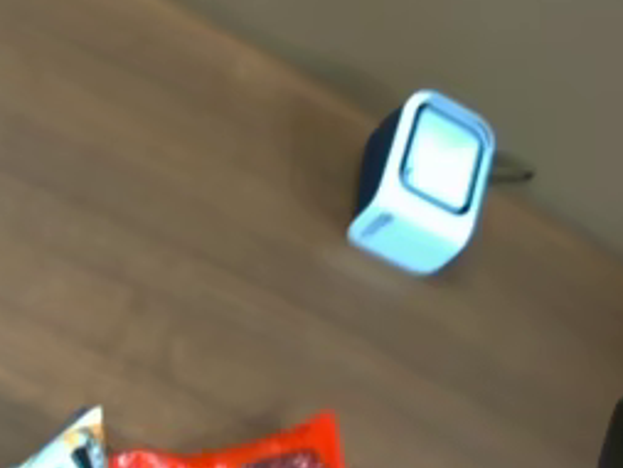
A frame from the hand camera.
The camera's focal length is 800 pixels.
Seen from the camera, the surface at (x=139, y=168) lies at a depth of 59.6 cm.
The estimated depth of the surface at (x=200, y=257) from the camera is 59.1 cm.
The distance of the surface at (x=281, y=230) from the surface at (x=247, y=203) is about 3.5 cm.
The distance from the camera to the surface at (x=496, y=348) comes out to 71.1 cm.
